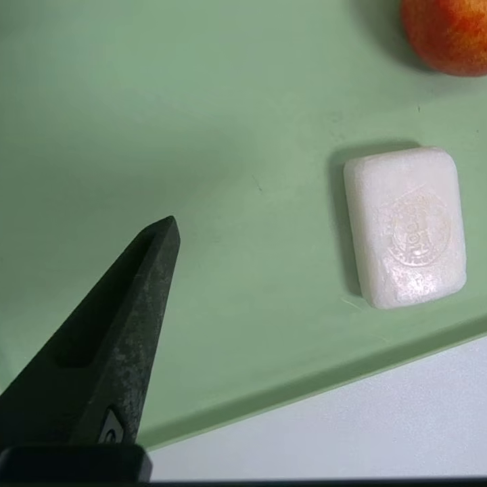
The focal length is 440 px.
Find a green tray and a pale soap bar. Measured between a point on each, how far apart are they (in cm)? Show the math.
Green tray: at (90, 116), depth ≈ 22.5 cm
Pale soap bar: at (400, 183), depth ≈ 23.5 cm
Difference in the image plane ≈ 16.6 cm
Depth difference = 23.5 − 22.5 = 1.0 cm
Straight-line distance = √(difference in the image plane² + depth difference²) = √(16.6² + 1.0²) = 16.6 cm
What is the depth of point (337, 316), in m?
0.264
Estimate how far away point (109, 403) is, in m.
0.075
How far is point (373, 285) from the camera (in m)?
0.242
